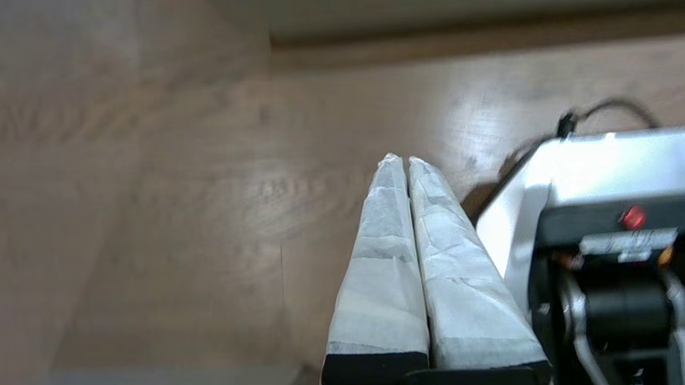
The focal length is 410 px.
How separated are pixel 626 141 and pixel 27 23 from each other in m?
1.235

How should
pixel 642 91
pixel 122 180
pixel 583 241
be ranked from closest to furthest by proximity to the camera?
pixel 583 241 < pixel 642 91 < pixel 122 180

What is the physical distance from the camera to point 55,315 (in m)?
0.929

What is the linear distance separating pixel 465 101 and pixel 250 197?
492mm

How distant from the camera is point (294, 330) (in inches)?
33.66

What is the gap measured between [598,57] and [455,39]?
29.2 centimetres

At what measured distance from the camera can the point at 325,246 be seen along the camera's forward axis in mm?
858

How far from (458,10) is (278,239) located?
0.576 meters

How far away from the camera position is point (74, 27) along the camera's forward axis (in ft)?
3.162

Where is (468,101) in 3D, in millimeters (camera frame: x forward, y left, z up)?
(835, -260, 188)

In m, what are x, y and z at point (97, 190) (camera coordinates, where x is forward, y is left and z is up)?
(0.931, 0.534, 0.004)

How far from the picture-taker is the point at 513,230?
57.6 centimetres

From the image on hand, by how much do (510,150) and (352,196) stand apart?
0.336m

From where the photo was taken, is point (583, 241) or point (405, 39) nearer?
point (583, 241)

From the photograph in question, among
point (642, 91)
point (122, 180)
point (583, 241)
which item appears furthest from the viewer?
point (122, 180)

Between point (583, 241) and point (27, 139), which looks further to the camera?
point (27, 139)

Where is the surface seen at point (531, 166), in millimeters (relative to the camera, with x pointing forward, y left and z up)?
(576, -272, 37)

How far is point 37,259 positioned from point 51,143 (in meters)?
0.259

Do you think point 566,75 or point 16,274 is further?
point 16,274

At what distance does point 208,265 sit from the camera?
88.7 cm

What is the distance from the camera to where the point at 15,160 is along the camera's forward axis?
962mm

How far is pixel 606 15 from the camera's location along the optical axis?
802 mm

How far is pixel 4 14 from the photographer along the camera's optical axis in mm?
988
